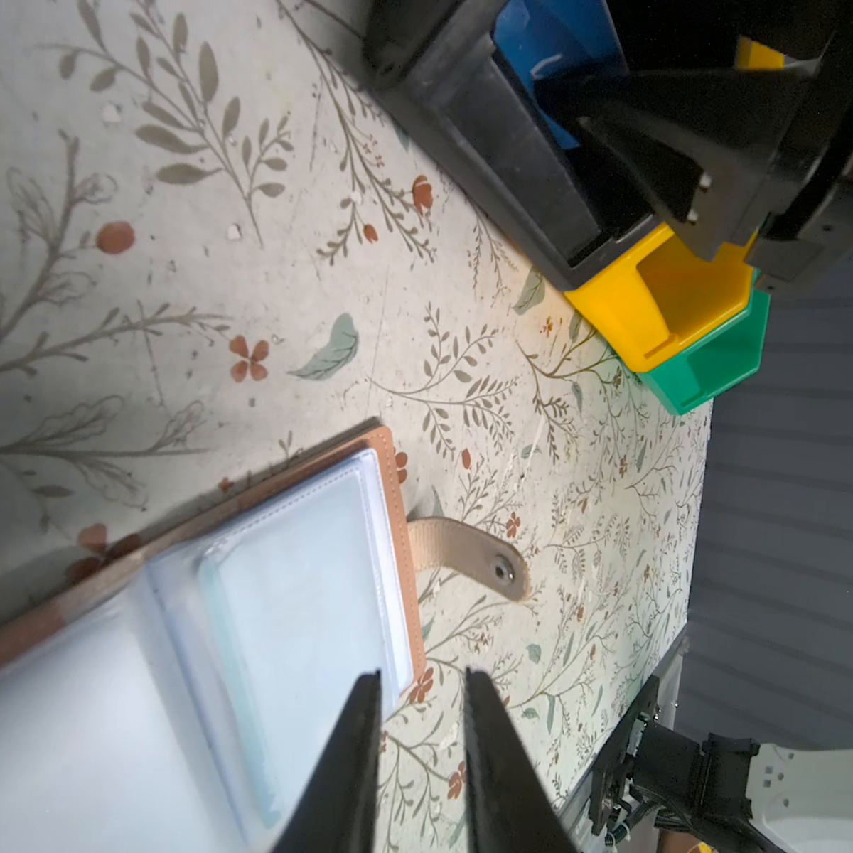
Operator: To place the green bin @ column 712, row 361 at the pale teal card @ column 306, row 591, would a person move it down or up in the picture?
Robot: down
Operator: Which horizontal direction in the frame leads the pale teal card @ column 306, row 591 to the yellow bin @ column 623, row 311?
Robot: right
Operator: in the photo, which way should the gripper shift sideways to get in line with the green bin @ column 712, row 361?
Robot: right
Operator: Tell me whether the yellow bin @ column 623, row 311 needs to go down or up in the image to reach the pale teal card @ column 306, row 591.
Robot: down
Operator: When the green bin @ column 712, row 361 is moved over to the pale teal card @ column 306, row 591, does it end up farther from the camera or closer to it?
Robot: closer
